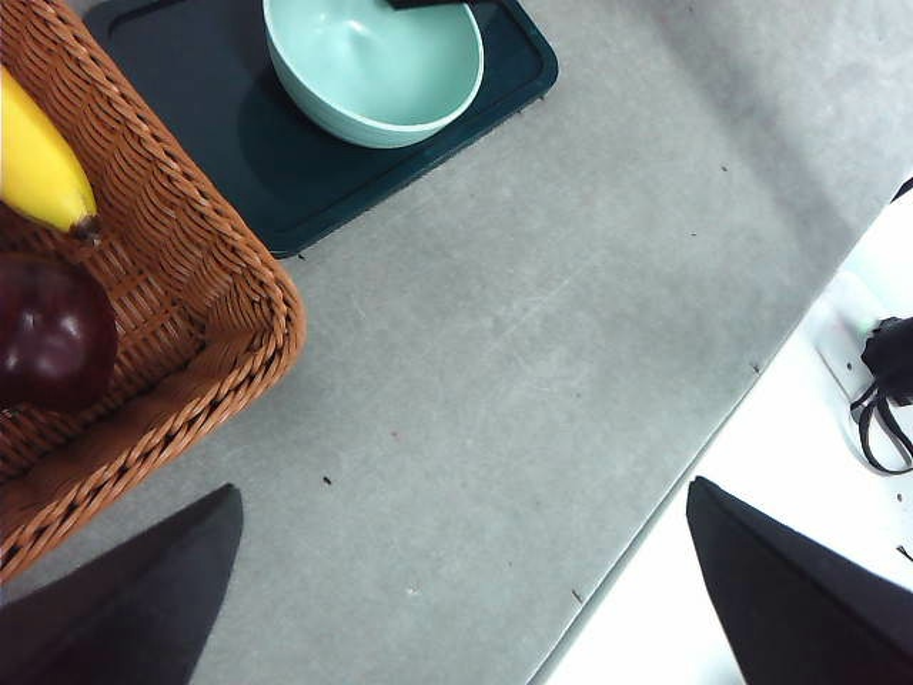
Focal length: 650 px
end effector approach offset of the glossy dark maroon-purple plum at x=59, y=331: 13 centimeters.
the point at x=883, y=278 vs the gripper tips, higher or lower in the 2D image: Higher.
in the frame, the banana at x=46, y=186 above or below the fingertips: Above.
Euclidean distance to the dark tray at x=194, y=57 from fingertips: 34 centimeters.
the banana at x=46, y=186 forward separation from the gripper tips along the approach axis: 17 centimeters.
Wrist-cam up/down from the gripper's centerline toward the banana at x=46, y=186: Up.
